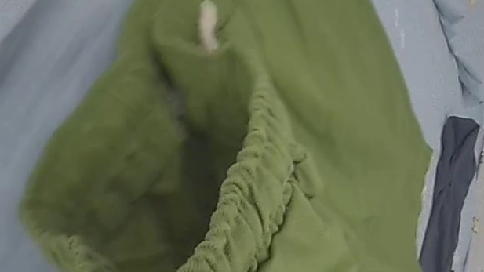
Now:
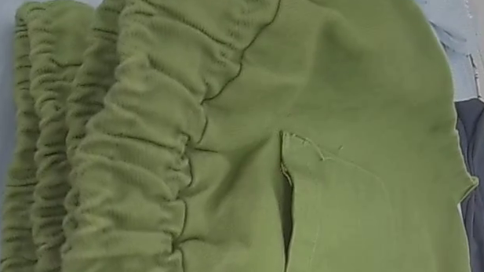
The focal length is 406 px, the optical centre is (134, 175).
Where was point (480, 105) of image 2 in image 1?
[473, 126]
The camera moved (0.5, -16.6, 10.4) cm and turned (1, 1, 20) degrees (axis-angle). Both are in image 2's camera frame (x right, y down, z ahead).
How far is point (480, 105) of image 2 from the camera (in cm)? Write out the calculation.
Match in image 1: (473, 126)
Lens distortion: too large to triangulate
Depth by eye ≈ 47.7 cm
